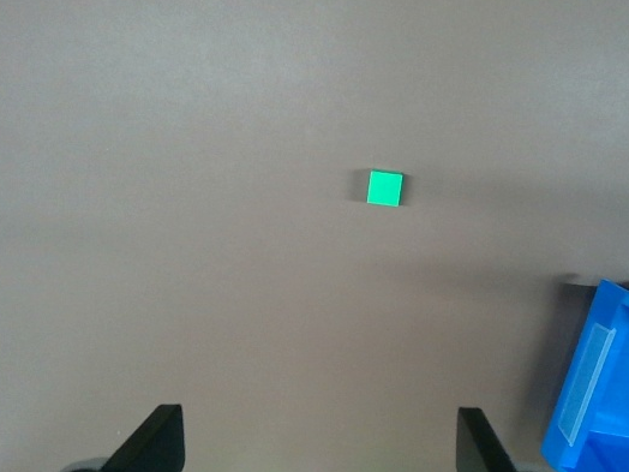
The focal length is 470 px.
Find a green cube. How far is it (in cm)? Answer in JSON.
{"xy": [383, 189], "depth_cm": 52.2}
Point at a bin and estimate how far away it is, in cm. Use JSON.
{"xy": [587, 388], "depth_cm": 53.9}
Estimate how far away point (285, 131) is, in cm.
53.6
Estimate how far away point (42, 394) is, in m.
0.657
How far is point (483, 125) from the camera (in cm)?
52.2
